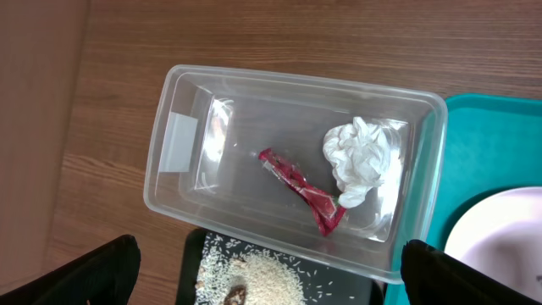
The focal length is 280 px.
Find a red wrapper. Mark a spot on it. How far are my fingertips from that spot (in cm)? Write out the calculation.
Where the fingertips would meet: at (269, 250), depth ≈ 9.5 cm
Red wrapper: at (328, 212), depth ≈ 35.3 cm
Forward = object depth − fingertip depth = 35.3 − 9.5 = 25.8 cm
Right of the fingertips ≈ 7.3 cm
Down from the fingertips ≈ 4.2 cm
Straight-line distance = √(forward² + right² + down²) = √(25.8² + 7.3² + 4.2²) = 27.1 cm
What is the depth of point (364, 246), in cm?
35.8
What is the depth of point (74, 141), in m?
0.531
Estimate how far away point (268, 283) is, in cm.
39.5
